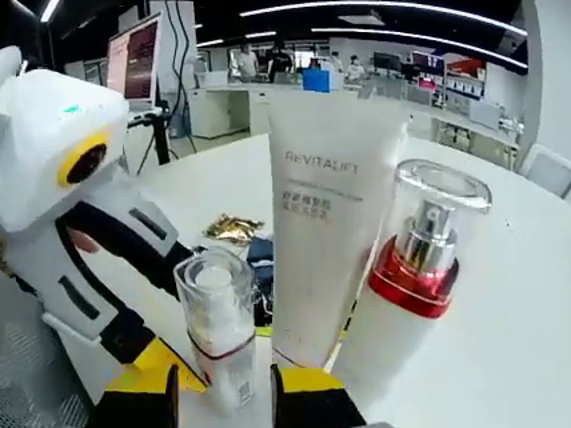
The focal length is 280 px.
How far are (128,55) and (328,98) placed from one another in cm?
71.8

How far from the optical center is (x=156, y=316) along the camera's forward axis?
0.22 meters

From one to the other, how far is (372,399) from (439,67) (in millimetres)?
4965

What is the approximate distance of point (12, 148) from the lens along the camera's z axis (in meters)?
0.06

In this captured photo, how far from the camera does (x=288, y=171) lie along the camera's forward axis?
12.0 cm

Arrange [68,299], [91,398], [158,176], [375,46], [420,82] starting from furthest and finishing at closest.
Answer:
[375,46]
[420,82]
[158,176]
[91,398]
[68,299]

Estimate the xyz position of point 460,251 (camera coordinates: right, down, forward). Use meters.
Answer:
(0.070, 0.012, 0.095)

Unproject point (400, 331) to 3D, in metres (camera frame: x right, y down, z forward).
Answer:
(0.049, 0.045, 0.101)

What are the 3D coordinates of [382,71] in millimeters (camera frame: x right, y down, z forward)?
(1807, -2493, 4311)

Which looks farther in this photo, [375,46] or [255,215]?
[375,46]

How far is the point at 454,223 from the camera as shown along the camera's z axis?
0.09 meters

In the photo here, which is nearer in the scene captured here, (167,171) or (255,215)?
(255,215)

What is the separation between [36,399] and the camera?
11.7 centimetres

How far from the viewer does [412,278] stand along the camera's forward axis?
0.10 meters

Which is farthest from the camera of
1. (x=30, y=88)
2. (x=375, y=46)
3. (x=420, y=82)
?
(x=375, y=46)

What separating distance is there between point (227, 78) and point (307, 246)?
3.94m

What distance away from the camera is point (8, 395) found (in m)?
0.10

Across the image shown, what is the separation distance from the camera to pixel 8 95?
6.0cm

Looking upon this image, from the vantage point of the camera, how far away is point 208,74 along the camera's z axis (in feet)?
10.99

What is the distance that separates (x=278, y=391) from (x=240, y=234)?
279 mm

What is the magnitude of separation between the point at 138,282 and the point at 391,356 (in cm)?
25.7

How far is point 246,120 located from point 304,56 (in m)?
2.44

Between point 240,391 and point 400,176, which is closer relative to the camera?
point 400,176
